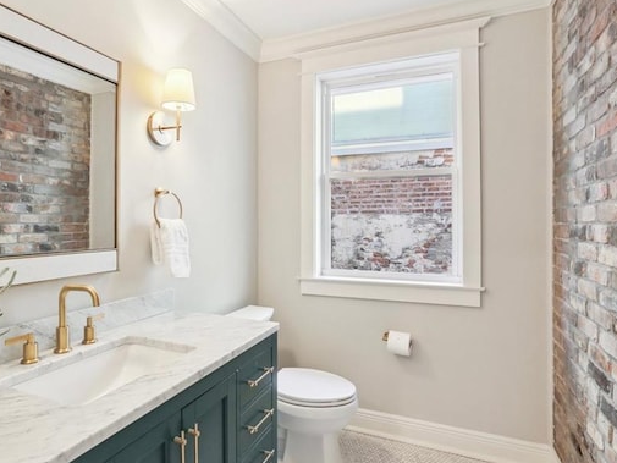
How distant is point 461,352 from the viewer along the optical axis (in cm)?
234

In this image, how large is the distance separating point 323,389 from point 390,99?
70.0 inches

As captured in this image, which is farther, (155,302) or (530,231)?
(530,231)

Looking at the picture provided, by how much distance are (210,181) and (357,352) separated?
1.36 meters

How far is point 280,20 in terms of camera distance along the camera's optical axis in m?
2.41

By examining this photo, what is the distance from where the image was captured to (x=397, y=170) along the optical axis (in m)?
2.56

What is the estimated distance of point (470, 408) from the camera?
7.65 ft

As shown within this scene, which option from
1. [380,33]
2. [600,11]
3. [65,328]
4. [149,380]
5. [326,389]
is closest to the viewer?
[149,380]

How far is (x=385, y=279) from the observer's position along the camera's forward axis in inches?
101

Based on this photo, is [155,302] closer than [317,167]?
Yes

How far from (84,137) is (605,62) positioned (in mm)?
1877

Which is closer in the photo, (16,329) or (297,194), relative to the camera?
(16,329)

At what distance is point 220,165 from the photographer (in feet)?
7.60

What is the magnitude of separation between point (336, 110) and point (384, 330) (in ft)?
4.76

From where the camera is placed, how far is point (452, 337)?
235cm

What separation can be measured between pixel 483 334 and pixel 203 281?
1.57 metres

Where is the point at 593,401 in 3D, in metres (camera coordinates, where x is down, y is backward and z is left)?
(0.63, -1.58, -1.06)

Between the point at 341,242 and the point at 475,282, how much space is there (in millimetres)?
837

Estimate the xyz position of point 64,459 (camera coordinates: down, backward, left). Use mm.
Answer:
(424, -721, 454)

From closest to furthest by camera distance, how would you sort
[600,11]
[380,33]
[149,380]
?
[149,380], [600,11], [380,33]

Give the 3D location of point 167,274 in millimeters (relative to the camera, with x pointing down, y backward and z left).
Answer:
(202, -1880, 667)

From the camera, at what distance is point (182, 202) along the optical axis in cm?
199

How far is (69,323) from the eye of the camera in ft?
4.46
